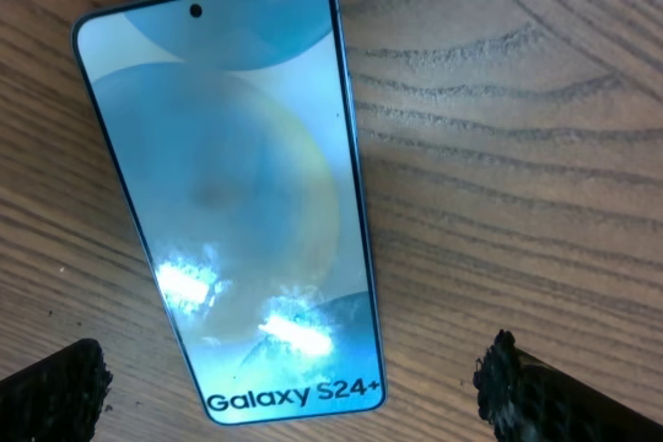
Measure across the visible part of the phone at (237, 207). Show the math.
True size ≈ 7.5 cm
Edges: (133, 220), (363, 193)
Size in pixels = √((363 − 133)² + (220 − 193)²) = 232 px
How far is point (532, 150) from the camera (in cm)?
12.9
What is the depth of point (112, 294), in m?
0.152
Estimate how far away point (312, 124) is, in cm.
11.8
